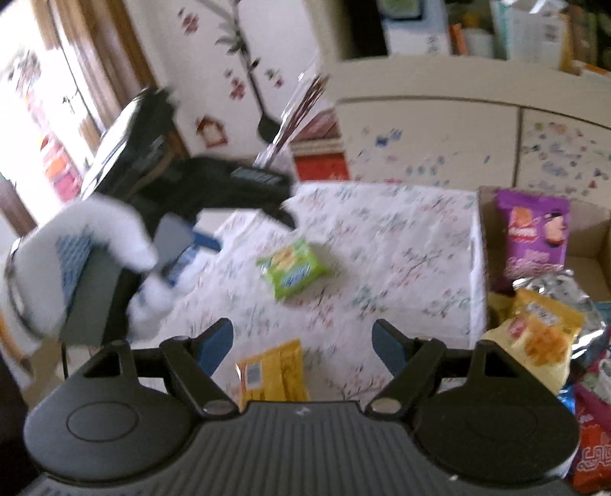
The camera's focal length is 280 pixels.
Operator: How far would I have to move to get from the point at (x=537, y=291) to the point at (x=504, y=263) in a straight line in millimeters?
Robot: 56
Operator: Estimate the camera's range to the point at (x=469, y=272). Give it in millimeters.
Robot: 259
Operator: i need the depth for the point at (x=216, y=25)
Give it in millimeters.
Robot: 730
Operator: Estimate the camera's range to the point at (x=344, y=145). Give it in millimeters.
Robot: 405
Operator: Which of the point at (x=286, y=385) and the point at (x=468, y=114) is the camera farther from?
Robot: point at (x=468, y=114)
